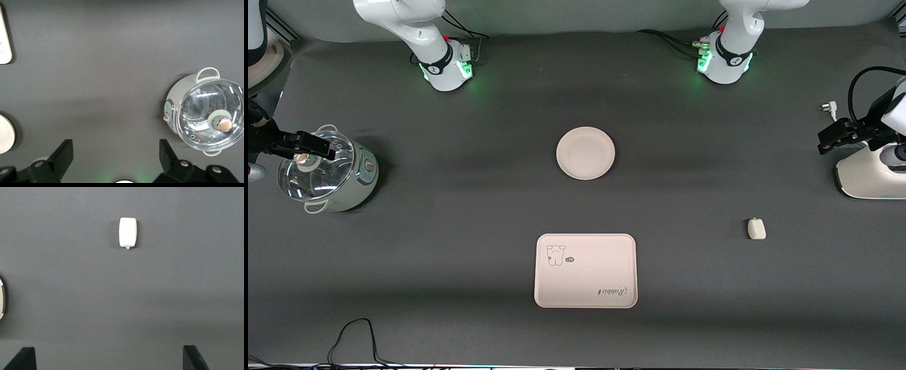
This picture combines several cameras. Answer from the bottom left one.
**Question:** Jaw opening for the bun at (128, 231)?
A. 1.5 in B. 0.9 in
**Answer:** A

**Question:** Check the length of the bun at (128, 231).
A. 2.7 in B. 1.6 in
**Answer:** A

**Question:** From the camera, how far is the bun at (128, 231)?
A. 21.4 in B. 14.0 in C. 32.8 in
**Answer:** A

